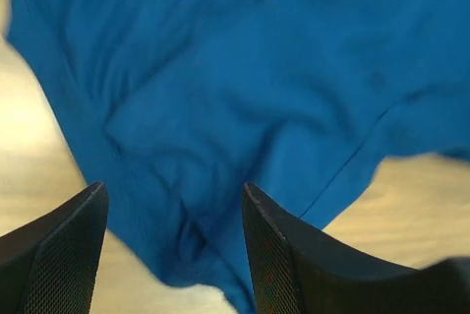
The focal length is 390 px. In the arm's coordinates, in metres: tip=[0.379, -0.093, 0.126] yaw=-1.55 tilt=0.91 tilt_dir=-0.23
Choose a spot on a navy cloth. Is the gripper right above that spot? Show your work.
Navy cloth: pixel (210, 53)
Where the gripper would land: (129, 169)
Gap right in the image: about 0.057 m
Gap up in the image: about 0.079 m
Image right, in the arm's axes = (cos(yaw), sin(yaw)) = (cos(-1.55), sin(-1.55)) = (0.021, -1.000)
Image up, in the arm's axes = (-sin(yaw), cos(yaw)) = (1.000, 0.021)
Move = gap right * image right + gap up * image up = 0.057 * (0.021, -1.000) + 0.079 * (1.000, 0.021) = (0.080, -0.055) m
New position = tip + move = (0.379, -0.093) + (0.080, -0.055) = (0.459, -0.148) m
Length of the move = sqrt(0.080^2 + (-0.055)^2) = 0.097 m
Lined up (within 0.02 m)? 0.097 >= 0.02, so no
